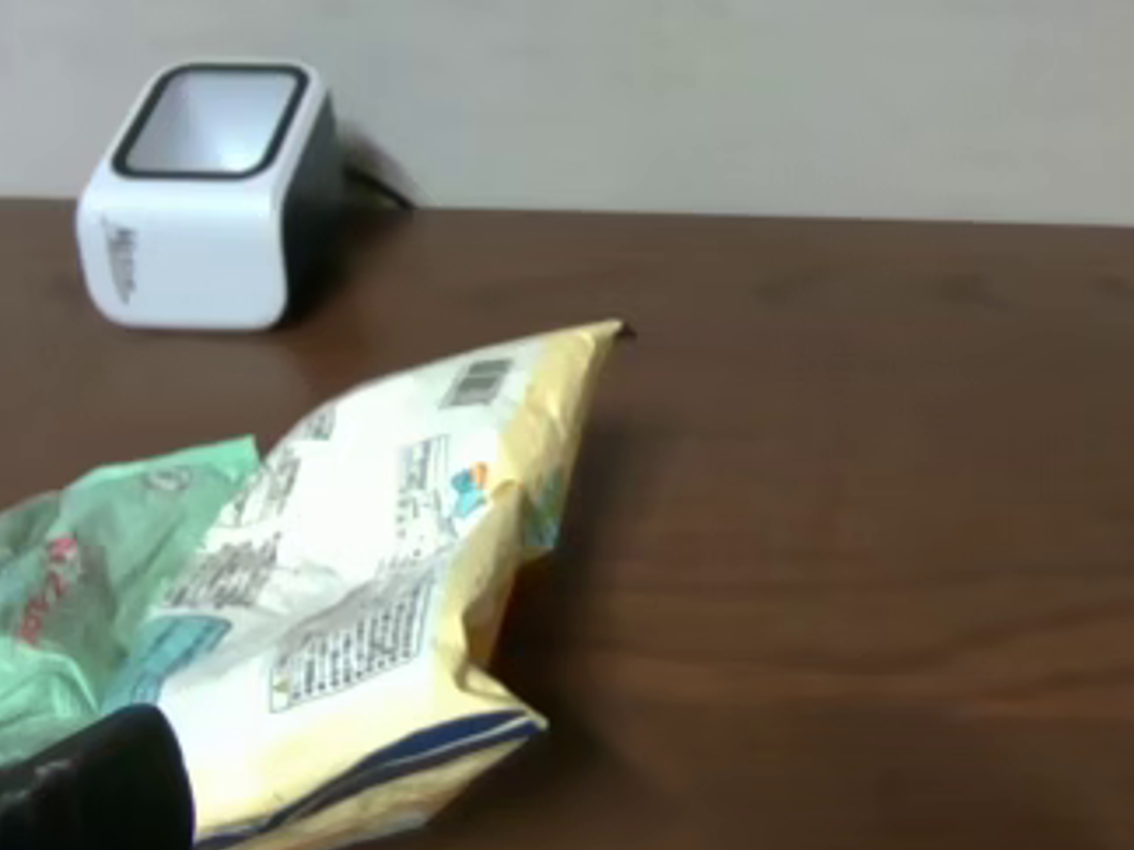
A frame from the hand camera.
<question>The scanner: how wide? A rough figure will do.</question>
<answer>0.11 m</answer>
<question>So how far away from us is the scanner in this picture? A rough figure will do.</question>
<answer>0.47 m</answer>
